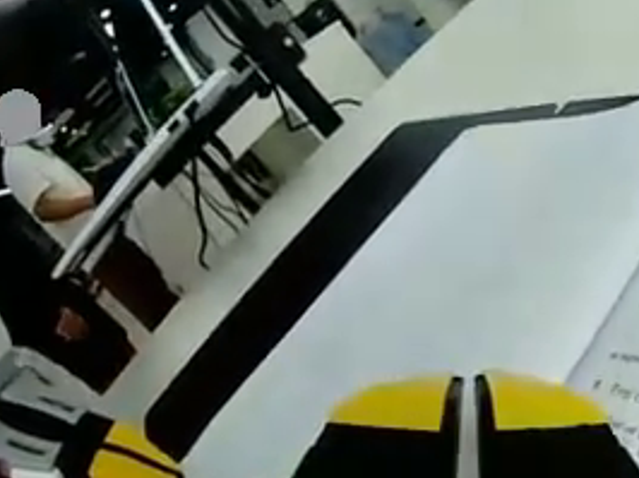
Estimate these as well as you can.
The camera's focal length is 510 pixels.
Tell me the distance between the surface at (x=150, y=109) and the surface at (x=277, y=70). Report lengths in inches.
35.8 inches
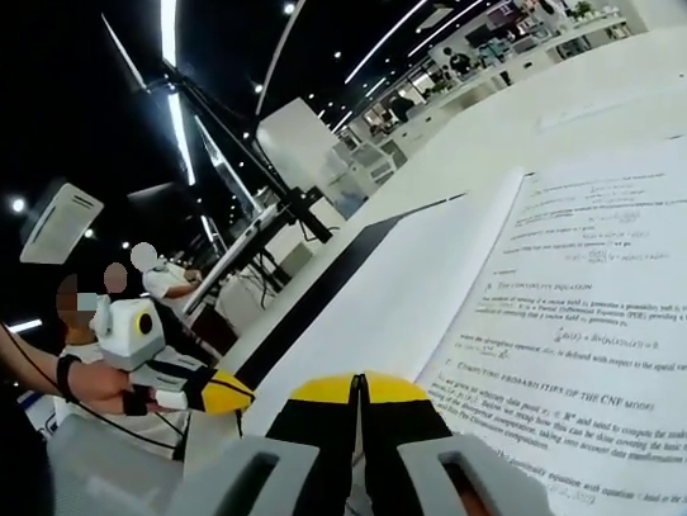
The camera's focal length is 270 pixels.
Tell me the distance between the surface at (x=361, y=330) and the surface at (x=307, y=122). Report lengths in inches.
196.3 inches
